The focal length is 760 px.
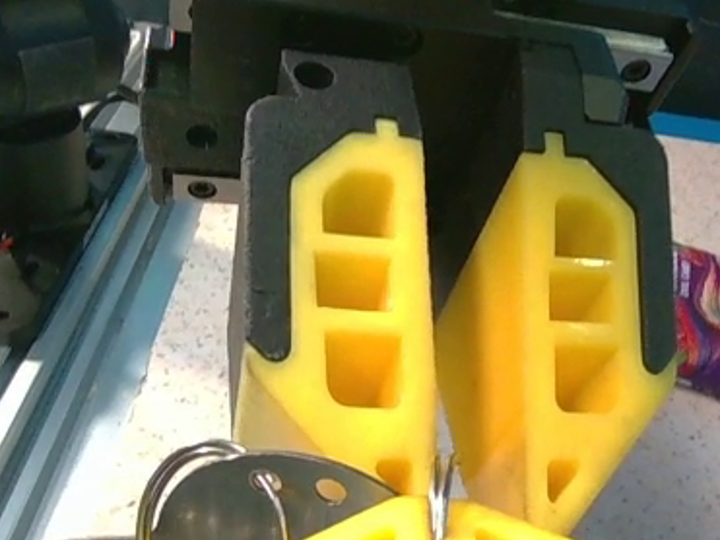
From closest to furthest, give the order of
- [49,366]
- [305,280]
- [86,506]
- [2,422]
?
1. [305,280]
2. [86,506]
3. [2,422]
4. [49,366]

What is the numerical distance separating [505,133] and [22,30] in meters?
0.288

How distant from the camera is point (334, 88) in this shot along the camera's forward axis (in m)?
0.118

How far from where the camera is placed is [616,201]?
118 millimetres

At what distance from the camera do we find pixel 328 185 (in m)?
0.109

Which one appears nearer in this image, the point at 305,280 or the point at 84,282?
the point at 305,280

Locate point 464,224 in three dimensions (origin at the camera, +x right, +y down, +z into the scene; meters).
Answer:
(0.020, -0.009, 0.143)

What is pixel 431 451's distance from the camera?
0.102 m

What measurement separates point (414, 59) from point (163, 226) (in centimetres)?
37.2

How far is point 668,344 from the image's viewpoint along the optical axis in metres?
0.113

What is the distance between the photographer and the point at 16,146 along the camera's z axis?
15.08 inches

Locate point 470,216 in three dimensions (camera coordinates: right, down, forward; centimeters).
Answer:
(2.1, -1.0, 14.1)

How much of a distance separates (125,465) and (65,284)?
0.124 m

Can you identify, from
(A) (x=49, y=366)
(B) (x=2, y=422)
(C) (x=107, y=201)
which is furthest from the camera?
(C) (x=107, y=201)

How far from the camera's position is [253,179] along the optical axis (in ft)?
0.352

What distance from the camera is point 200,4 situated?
0.120 meters

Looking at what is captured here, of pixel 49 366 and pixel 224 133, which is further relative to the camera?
pixel 49 366

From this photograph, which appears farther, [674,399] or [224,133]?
[674,399]

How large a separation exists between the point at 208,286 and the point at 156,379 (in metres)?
0.073

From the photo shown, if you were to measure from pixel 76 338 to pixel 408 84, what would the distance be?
1.045 feet

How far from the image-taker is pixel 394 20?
0.407 feet

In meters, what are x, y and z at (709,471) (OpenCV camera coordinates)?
(0.172, 0.099, 0.360)

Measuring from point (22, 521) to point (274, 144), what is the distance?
0.261m
